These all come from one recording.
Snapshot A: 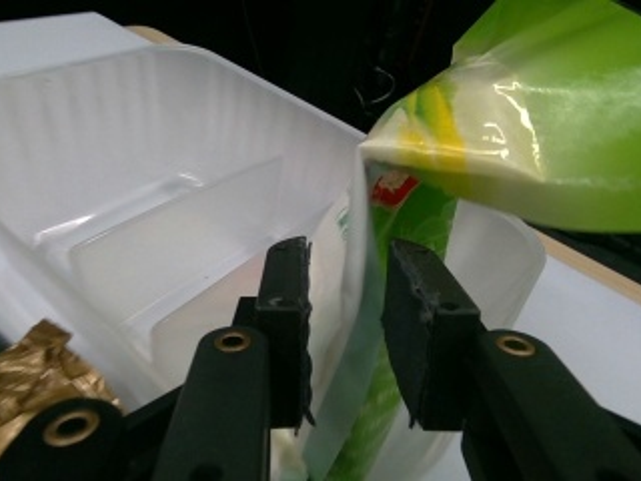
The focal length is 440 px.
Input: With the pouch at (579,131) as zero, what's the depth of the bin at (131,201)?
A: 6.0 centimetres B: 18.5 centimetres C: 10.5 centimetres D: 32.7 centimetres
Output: B
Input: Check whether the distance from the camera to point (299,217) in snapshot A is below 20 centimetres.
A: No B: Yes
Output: A
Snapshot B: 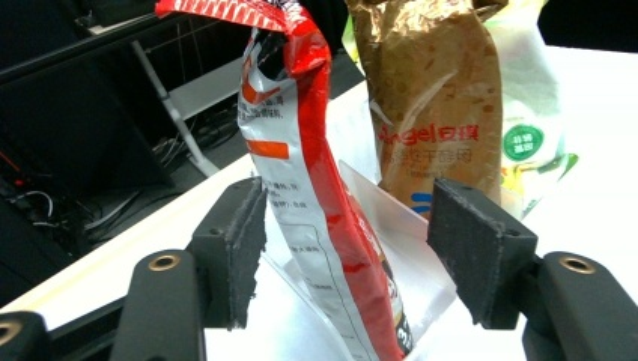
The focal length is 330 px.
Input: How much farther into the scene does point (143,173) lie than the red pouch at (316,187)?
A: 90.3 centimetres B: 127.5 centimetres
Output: B
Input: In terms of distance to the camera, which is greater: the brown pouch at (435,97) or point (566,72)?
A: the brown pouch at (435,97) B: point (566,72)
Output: B
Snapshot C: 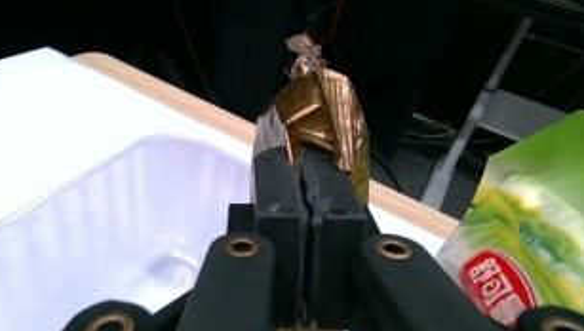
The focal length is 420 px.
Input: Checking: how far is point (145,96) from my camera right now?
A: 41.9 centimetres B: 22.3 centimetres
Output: A
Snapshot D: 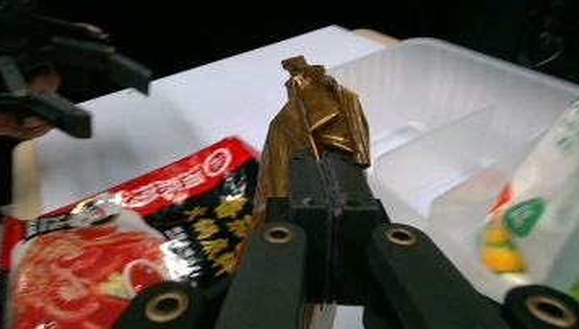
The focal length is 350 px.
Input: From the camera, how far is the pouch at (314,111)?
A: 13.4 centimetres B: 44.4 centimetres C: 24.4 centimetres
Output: A
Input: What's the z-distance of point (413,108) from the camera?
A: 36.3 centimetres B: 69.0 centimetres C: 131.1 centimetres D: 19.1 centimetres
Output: A
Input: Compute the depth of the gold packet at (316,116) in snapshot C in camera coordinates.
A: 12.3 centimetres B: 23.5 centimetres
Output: A
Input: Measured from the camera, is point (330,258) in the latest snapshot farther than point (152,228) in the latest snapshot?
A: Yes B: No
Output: B
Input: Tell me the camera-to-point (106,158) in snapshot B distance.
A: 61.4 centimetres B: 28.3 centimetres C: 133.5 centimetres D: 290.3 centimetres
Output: C
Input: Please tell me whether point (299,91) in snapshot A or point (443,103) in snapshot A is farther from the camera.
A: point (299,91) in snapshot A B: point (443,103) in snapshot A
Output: A
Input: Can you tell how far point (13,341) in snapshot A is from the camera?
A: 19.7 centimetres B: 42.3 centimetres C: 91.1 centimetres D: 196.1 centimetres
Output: A
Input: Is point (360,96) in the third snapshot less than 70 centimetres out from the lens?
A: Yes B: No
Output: B
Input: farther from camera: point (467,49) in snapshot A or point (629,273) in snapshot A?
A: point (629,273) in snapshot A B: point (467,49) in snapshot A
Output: A
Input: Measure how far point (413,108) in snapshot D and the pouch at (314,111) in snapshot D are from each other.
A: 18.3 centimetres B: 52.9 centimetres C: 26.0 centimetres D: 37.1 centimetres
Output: C
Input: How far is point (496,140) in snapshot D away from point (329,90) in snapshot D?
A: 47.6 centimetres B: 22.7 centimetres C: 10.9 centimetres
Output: B
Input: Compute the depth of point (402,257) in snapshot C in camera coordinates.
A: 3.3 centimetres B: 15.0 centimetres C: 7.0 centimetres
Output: C
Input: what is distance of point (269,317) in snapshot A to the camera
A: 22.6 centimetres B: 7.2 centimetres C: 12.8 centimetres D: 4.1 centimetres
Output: B
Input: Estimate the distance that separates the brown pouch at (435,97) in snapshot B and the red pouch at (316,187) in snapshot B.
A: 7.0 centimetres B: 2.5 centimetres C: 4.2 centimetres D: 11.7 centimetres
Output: D
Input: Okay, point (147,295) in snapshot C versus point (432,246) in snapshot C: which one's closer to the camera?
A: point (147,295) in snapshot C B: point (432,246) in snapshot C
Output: A
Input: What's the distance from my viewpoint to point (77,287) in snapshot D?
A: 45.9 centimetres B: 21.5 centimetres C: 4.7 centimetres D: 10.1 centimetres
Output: B
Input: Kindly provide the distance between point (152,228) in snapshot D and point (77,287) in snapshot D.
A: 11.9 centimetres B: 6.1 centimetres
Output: B
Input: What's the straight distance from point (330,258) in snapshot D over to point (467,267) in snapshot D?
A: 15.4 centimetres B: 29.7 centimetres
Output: A
